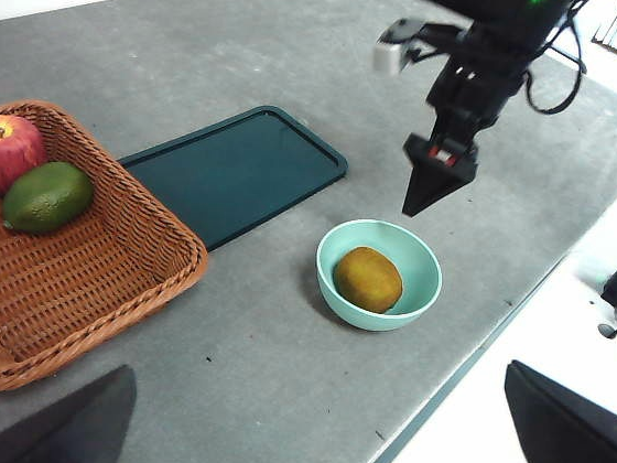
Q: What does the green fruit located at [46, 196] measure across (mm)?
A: Around 54 mm across.
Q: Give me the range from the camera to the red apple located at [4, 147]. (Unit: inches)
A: About 18 in from the camera.
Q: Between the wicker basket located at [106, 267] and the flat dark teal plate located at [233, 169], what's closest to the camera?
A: The closer one is the wicker basket.
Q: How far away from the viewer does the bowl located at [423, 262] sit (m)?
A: 0.50 m, roughly.
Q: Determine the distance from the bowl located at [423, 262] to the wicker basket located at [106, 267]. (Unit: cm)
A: ~30 cm
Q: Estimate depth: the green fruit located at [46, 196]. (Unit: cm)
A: Roughly 44 cm.
